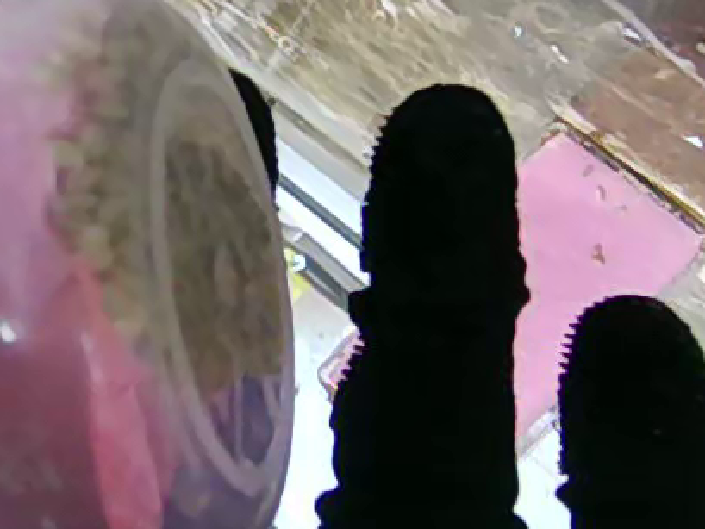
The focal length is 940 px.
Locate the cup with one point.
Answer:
(187,254)

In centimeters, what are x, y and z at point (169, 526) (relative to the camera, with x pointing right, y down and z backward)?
(-1.7, 2.4, -8.6)

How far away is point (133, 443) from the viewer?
0.080 meters

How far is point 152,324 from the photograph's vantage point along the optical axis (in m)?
0.080

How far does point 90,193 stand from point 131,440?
0.022m

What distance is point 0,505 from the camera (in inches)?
3.22

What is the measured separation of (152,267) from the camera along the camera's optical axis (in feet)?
0.266

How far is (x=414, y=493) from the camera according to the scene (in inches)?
5.02

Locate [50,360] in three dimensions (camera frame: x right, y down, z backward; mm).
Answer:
(-25, 8, -77)

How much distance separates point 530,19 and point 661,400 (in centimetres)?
13.7

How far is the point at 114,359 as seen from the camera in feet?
0.254

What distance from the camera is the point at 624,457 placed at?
138 millimetres

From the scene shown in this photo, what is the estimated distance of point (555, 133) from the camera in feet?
0.971
